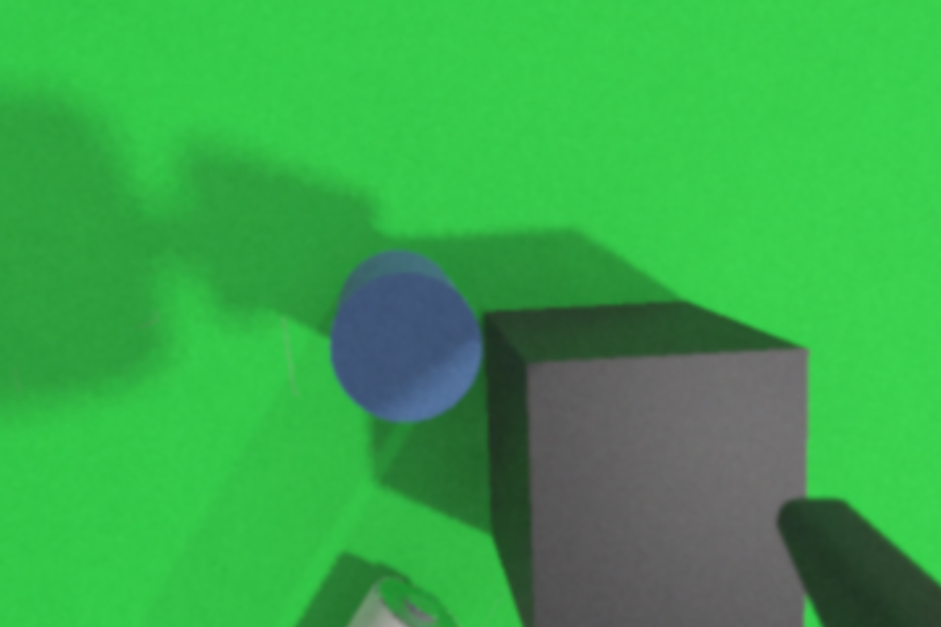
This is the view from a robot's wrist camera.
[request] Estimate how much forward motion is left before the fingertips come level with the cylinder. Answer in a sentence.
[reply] The approach-axis offset between the TCP and the cylinder is 0.050 metres.
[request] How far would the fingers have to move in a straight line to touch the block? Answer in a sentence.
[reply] Measured from the fingertips, the block is 0.058 metres away.
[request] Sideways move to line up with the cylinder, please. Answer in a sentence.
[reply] Centering the tool tip on the cylinder calls for a sideways translation of 0.004 metres right.
